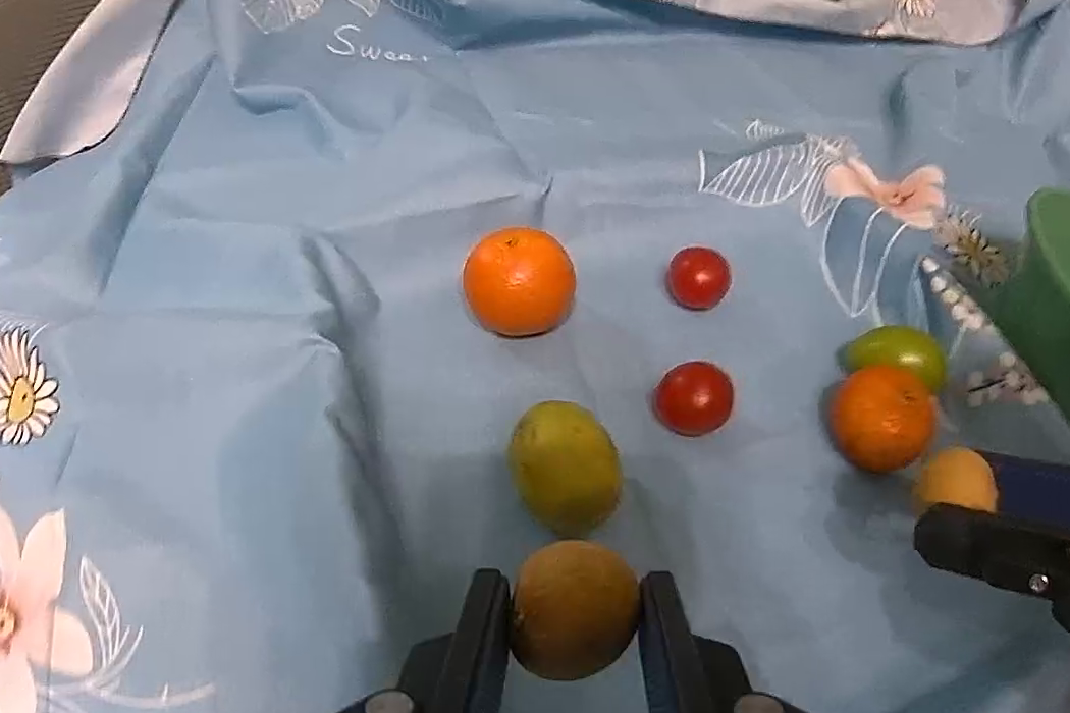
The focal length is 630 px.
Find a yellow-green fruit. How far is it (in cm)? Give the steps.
Position in the image: (565, 482)
Edges: (521, 417), (609, 518)
Size in the image = sqrt((609 - 521)^2 + (518 - 417)^2) = 134 px
Physical size: about 4.3 cm
Distance = focal length * physical size / size in the image = 630 * 4.3 / 134 = 20.2 cm
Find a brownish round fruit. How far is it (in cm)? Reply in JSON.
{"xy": [575, 634], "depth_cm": 11.0}
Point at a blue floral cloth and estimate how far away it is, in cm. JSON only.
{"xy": [254, 401], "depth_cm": 20.0}
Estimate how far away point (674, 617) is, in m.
0.101
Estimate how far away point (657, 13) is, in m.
0.476
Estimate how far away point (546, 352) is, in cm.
25.3
